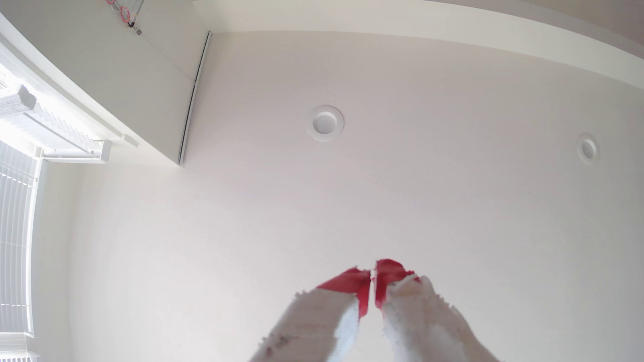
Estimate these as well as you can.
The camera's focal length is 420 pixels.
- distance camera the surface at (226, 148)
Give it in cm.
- Approximately 42.1 centimeters
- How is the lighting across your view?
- It is soft and fairly even, with the brightest light coming in at the left edge.
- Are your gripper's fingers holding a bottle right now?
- No, they hold no bottle.
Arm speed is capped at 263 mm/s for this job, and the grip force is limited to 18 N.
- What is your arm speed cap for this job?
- 263 mm/s
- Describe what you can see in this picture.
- The view points up at a pale ceiling with two round fixtures, with window blinds at the left and red-tipped gripper fingers at the bottom.
